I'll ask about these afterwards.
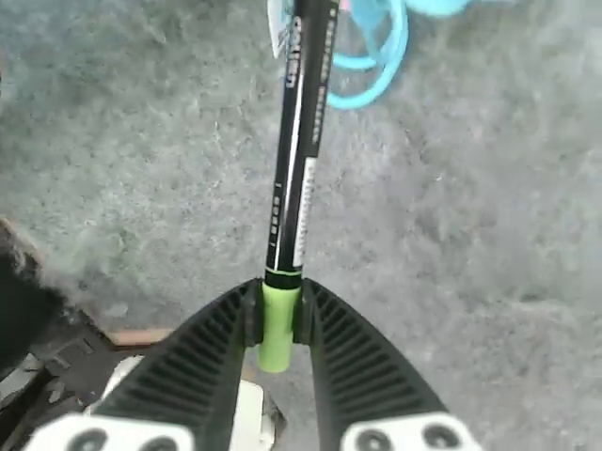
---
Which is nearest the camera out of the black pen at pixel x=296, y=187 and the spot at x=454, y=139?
Of the spot at x=454, y=139 and the black pen at pixel x=296, y=187, the one nearer the lens is the black pen at pixel x=296, y=187.

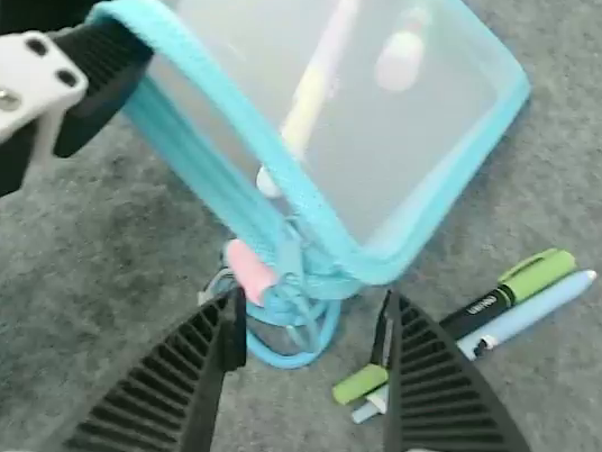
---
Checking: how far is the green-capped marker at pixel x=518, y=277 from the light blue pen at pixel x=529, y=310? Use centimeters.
Taking depth into account, the green-capped marker at pixel x=518, y=277 and the light blue pen at pixel x=529, y=310 are 1.7 centimeters apart.

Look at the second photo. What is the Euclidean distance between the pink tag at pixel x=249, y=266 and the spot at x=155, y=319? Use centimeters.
In the real scene, the pink tag at pixel x=249, y=266 and the spot at x=155, y=319 are separated by 6.3 centimeters, point to point.

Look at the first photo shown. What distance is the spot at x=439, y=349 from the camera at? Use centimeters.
Seen from the camera, the spot at x=439, y=349 lies at a depth of 25.5 centimeters.

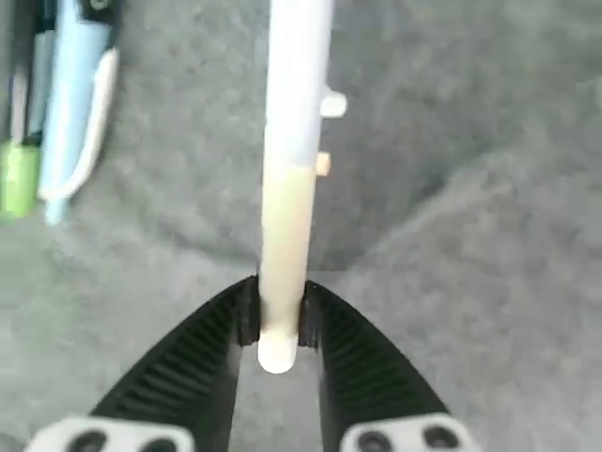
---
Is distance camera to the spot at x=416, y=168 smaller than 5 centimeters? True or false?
False.

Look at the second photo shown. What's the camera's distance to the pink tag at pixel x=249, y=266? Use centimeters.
Along the camera's viewing axis, the pink tag at pixel x=249, y=266 is 20.1 centimeters out.

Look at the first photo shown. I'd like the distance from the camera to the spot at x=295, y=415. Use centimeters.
Seen from the camera, the spot at x=295, y=415 lies at a depth of 25.4 centimeters.

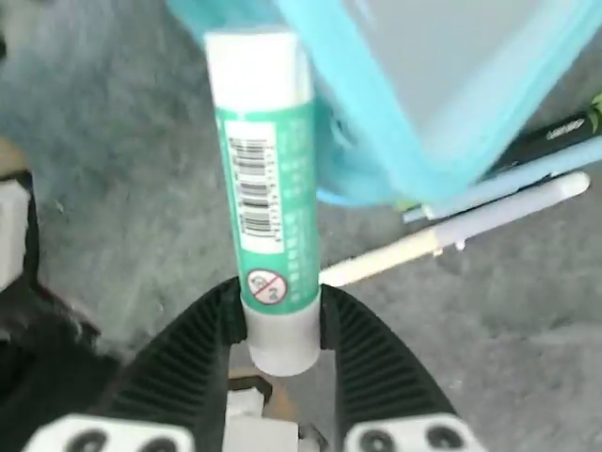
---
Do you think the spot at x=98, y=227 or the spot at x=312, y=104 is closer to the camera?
Of the spot at x=98, y=227 and the spot at x=312, y=104, the lower depth value goes to the spot at x=312, y=104.

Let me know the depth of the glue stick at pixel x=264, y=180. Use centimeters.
The camera is separated from the glue stick at pixel x=264, y=180 by 9.5 centimeters.

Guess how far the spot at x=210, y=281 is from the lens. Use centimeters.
The scene depth at the spot at x=210, y=281 is 23.9 centimeters.

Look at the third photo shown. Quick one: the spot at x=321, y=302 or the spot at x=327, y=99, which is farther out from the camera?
Depth comparison of the spot at x=327, y=99 and the spot at x=321, y=302: the farther is the spot at x=321, y=302.

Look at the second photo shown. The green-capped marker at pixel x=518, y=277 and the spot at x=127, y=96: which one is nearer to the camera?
Out of the green-capped marker at pixel x=518, y=277 and the spot at x=127, y=96, closest to the camera is the spot at x=127, y=96.

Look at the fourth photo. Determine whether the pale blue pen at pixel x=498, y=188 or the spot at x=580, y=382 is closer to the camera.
In the comparison between the pale blue pen at pixel x=498, y=188 and the spot at x=580, y=382, the closer to the camera is the pale blue pen at pixel x=498, y=188.

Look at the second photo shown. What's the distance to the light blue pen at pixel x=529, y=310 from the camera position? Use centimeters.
From the lens, the light blue pen at pixel x=529, y=310 is about 25.3 centimeters away.

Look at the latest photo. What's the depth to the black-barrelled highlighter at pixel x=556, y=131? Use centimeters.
From where the picture was taken, the black-barrelled highlighter at pixel x=556, y=131 is about 20.2 centimeters away.

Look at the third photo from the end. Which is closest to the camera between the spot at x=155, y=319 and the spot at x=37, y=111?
Looking at the spot at x=155, y=319 and the spot at x=37, y=111, the camera sits closer to the spot at x=37, y=111.

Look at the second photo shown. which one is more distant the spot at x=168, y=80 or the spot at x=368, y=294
Between the spot at x=168, y=80 and the spot at x=368, y=294, the more distant from the lens is the spot at x=368, y=294.

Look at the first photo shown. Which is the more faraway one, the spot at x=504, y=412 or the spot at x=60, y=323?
Ranking the spot at x=504, y=412 and the spot at x=60, y=323 by depth, the farther comes out as the spot at x=504, y=412.

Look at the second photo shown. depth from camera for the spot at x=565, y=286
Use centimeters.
Relative to the camera, the spot at x=565, y=286 sits at a depth of 26.1 centimeters.

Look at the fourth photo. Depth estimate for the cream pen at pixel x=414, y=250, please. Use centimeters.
The range from the camera to the cream pen at pixel x=414, y=250 is 22.7 centimeters.

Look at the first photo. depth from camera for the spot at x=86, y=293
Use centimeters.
The spot at x=86, y=293 has a depth from the camera of 23.2 centimeters.

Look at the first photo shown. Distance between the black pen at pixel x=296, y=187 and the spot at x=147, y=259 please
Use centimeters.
The black pen at pixel x=296, y=187 and the spot at x=147, y=259 are 14.9 centimeters apart.

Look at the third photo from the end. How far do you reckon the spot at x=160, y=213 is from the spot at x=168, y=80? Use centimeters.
A straight line from the spot at x=160, y=213 to the spot at x=168, y=80 would be 8.9 centimeters long.

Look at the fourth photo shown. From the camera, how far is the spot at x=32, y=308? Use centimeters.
In camera coordinates, the spot at x=32, y=308 has a depth of 24.2 centimeters.

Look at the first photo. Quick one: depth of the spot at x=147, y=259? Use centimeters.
Looking through the camera, the spot at x=147, y=259 is about 22.8 centimeters away.

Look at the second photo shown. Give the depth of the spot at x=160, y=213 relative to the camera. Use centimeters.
The spot at x=160, y=213 is at a depth of 24.8 centimeters.

